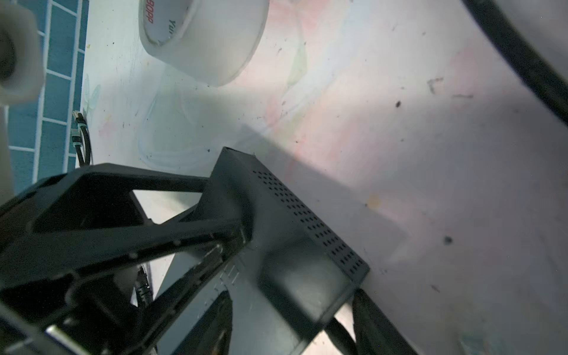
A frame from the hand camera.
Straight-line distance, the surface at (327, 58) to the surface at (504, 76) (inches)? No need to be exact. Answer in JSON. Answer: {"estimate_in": 3}
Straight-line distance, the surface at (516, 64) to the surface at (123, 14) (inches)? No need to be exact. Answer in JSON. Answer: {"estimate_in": 17}
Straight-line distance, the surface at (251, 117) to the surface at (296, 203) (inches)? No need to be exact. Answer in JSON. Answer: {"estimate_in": 3}
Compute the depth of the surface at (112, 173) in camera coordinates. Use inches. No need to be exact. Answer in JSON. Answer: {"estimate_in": 4}
